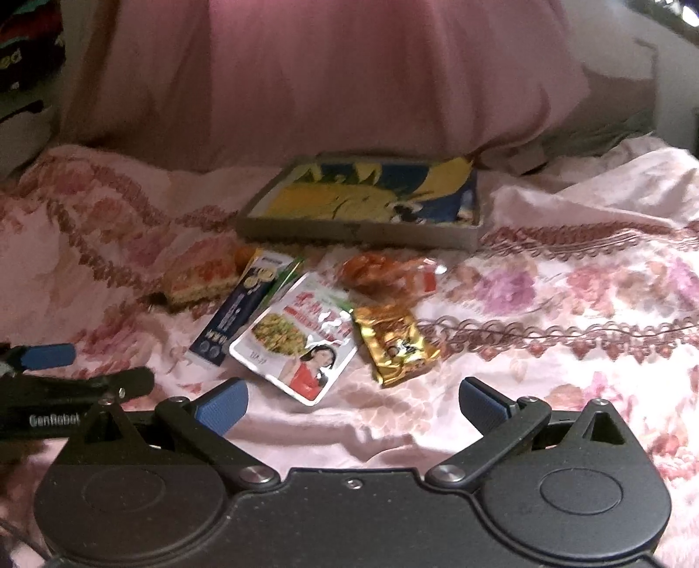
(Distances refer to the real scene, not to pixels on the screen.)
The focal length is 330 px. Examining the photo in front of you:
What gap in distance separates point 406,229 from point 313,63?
0.532m

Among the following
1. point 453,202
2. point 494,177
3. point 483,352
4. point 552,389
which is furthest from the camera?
point 494,177

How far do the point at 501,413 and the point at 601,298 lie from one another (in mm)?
349

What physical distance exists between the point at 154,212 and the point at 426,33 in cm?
63.9

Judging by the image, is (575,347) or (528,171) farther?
(528,171)

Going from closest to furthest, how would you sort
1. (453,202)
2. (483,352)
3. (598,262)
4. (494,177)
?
(483,352)
(598,262)
(453,202)
(494,177)

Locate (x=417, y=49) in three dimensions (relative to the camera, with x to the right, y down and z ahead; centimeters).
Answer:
(12.6, -49.8, 49.4)

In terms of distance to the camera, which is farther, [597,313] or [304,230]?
[304,230]

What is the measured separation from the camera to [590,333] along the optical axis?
0.282m

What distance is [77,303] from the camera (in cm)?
41.5

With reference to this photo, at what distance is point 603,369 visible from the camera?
256mm

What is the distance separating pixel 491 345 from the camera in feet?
1.007

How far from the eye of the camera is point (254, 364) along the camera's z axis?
0.281 m

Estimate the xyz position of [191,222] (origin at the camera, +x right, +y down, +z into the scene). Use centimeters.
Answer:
(-28.9, -14.3, 52.0)

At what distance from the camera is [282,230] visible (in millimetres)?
455

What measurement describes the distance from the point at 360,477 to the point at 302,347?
25.0 cm

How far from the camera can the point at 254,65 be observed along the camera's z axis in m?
0.607

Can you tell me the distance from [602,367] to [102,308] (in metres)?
0.674

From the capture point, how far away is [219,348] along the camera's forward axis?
1.069 ft

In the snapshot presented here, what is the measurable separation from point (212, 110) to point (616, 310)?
941mm

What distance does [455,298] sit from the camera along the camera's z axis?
0.354m

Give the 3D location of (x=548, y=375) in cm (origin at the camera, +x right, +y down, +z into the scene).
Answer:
(18.4, 6.9, 26.4)

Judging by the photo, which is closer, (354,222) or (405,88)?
(354,222)
